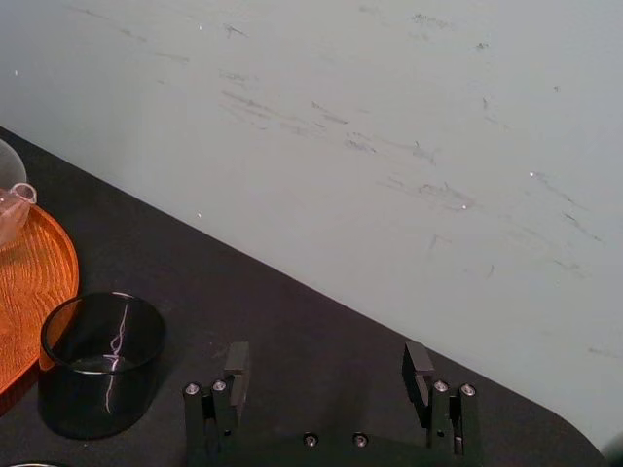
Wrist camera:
What's the 3D distance the surface at (553, 409) to the surface at (248, 14)?
0.53 meters

Tell me which of the surface at (289, 375) and the surface at (443, 238) is more distant from the lens.
The surface at (443, 238)

Distance between the surface at (443, 238) and the surface at (91, 46) please
0.44 meters

Is the distance from the camera to the surface at (91, 46) smaller than the distance from the camera to the surface at (248, 14)? Return a boolean.
False

What's the z-distance of the surface at (528, 420) from the camera?
0.37 meters

